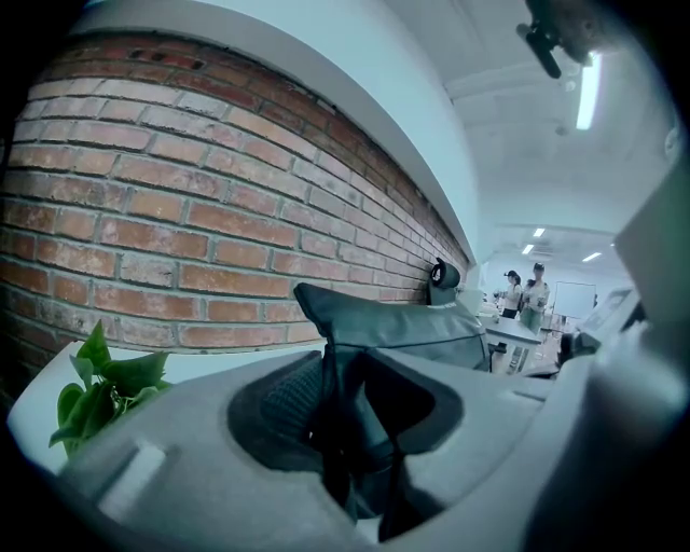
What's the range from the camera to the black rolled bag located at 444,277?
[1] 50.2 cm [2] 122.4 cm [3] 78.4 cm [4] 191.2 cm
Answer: [3]
